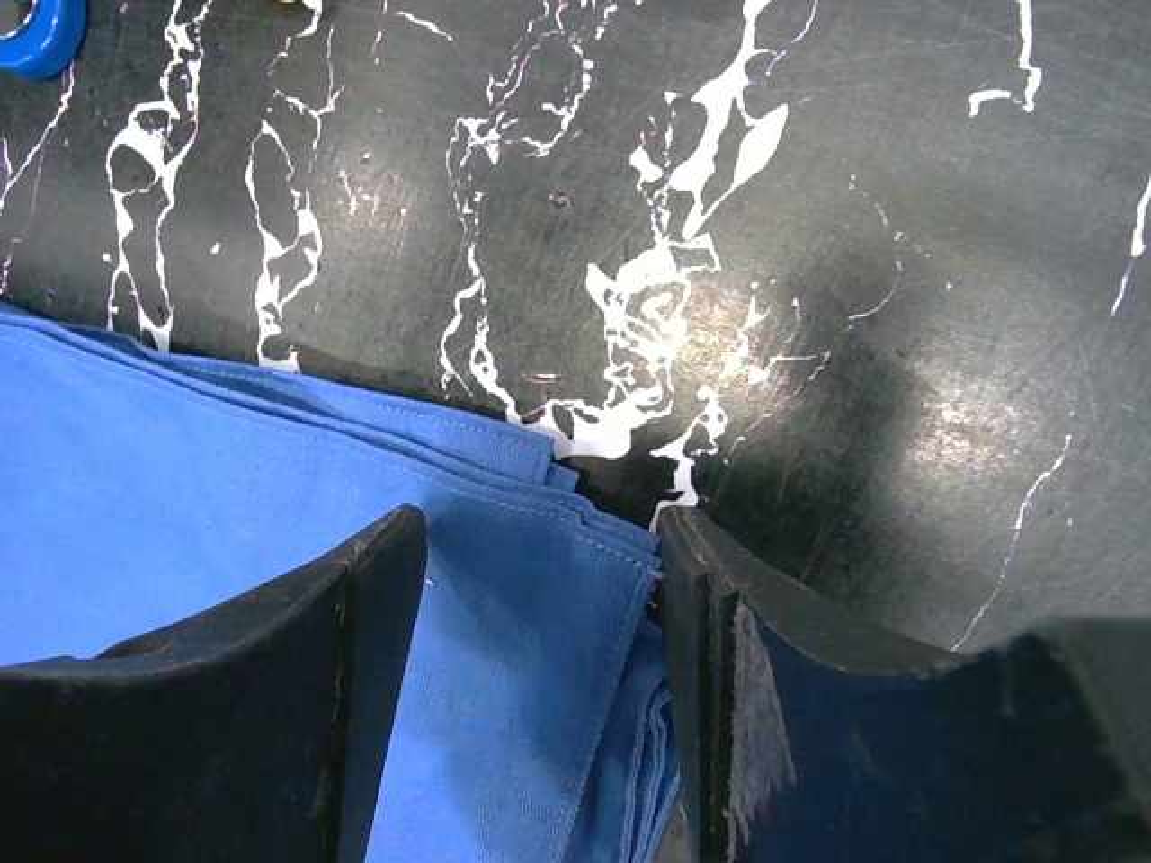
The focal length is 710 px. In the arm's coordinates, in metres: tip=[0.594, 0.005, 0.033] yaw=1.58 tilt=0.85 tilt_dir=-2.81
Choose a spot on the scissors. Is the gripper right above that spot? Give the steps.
Scissors: at (42, 31)
Spot straight below the gripper: (538, 517)
Offset right in the picture ≈ -0.142 m
Offset up in the picture ≈ 0.120 m
Picture right, in the arm's axes = (cos(yaw), sin(yaw)) = (cos(1.58), sin(1.58)) = (-0.009, 1.000)
Picture up, in the arm's axes = (-sin(yaw), cos(yaw)) = (-1.000, -0.009)
Move = offset right × picture right + offset up × picture up = -0.142 × (-0.009, 1.000) + 0.120 × (-1.000, -0.009) = (-0.119, -0.143) m
Goal = tip + move = (0.594, 0.005) + (-0.119, -0.143) = (0.475, -0.138) m
Length of the move = √((-0.119)² + (-0.143)²) = 0.186 m
Lined up (within 0.02 m)? 0.186 ≥ 0.02, so no
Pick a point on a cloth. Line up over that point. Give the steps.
Cloth: at (169, 480)
Spot straight below the gripper: (538, 517)
Offset right in the picture ≈ -0.095 m
Offset up in the picture ≈ 0.004 m
Picture right, in the arm's axes = (cos(yaw), sin(yaw)) = (cos(1.58), sin(1.58)) = (-0.009, 1.000)
Picture up, in the arm's axes = (-sin(yaw), cos(yaw)) = (-1.000, -0.009)
Move = offset right × picture right + offset up × picture up = -0.095 × (-0.009, 1.000) + 0.004 × (-1.000, -0.009) = (-0.003, -0.095) m
Goal = tip + move = (0.594, 0.005) + (-0.003, -0.095) = (0.591, -0.090) m
Length of the move = √((-0.003)² + (-0.095)²) = 0.095 m
Already lined up (within 0.02 m)? 0.095 ≥ 0.02, so no
